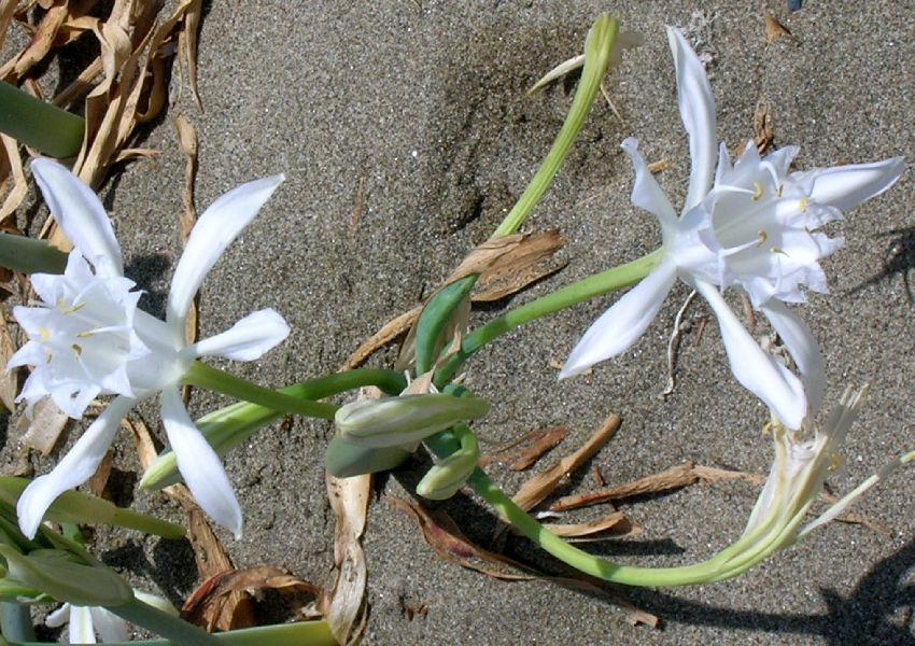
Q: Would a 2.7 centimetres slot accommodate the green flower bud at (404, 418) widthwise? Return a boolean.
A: True
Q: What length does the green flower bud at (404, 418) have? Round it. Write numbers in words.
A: Five centimetres
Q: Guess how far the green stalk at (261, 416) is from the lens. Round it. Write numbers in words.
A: Forty-nine centimetres
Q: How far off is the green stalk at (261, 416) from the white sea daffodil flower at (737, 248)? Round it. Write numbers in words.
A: Seventeen centimetres
